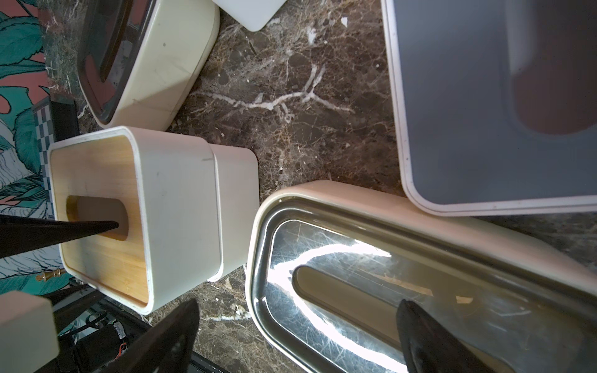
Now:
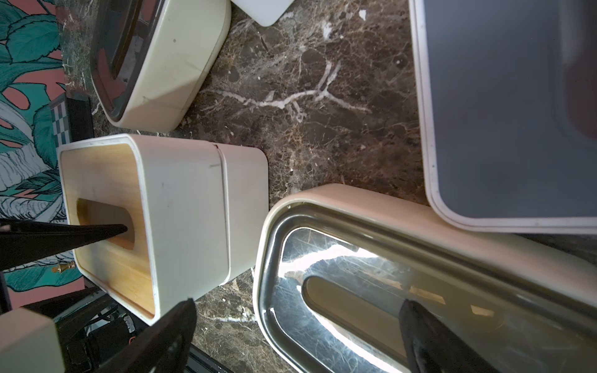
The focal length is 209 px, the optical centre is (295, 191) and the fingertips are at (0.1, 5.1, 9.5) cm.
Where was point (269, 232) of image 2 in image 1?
[260, 226]
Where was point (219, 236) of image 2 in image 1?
[211, 232]
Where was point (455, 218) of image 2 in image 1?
[428, 205]
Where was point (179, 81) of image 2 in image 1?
[169, 83]
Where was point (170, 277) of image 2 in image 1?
[165, 264]
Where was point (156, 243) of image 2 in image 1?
[151, 230]
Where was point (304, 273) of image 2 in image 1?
[294, 264]
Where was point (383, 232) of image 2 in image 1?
[367, 222]
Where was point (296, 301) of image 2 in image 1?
[287, 291]
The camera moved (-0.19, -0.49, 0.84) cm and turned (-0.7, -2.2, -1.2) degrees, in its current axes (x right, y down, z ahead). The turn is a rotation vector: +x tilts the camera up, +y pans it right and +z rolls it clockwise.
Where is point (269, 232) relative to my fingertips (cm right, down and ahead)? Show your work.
In image 1: (260, 226)
Lens distortion: small
Corrected for the turn = (260, 226) rotated by (0.7, 2.2, 1.2) degrees = (268, 223)
Disparity in y = 223 - 232 = -9 px, too small to triangulate
Depth by eye ≈ 14.5 cm
Right of the camera = (x - centre x) * depth / focal length = (269 - 295) * 14.5 / 209 = -1.8 cm
Down from the camera = (y - centre y) * depth / focal length = (232 - 191) * 14.5 / 209 = 2.8 cm
Offset = (right, down, depth) - fingertips = (-1.8, 2.8, 14.5) - (0.1, 5.1, 9.5) = (-1.9, -2.3, 5.0) cm
Between the fingers? no
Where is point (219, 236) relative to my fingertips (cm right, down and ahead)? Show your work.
In image 1: (211, 232)
Lens distortion: small
Corrected for the turn = (211, 232) rotated by (0.7, 2.2, 1.2) degrees = (220, 227)
Disparity in y = 227 - 236 = -9 px, too small to triangulate
Depth by eye ≈ 17.4 cm
Right of the camera ≈ -6.3 cm
Down from the camera ≈ 3.5 cm
Offset = (right, down, depth) - fingertips = (-6.3, 3.5, 17.4) - (0.1, 5.1, 9.5) = (-6.4, -1.6, 7.9) cm
Between the fingers? no
